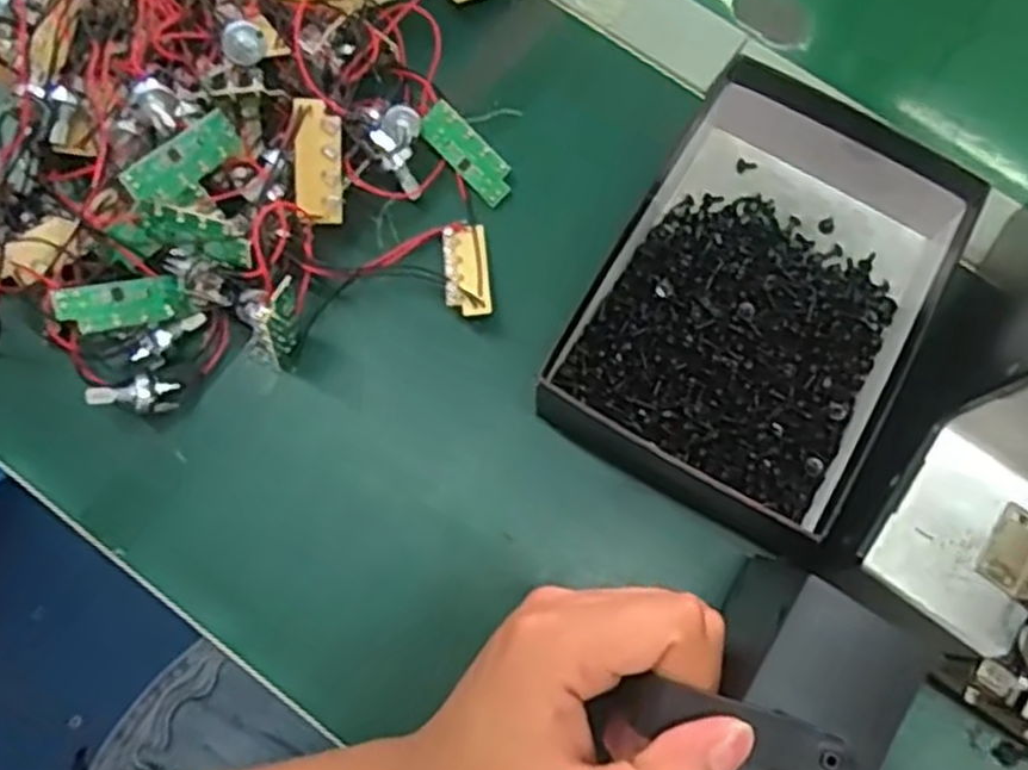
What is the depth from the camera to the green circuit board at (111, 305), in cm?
33.2
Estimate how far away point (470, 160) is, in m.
0.383
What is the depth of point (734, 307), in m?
0.336
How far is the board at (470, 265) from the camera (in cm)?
36.7
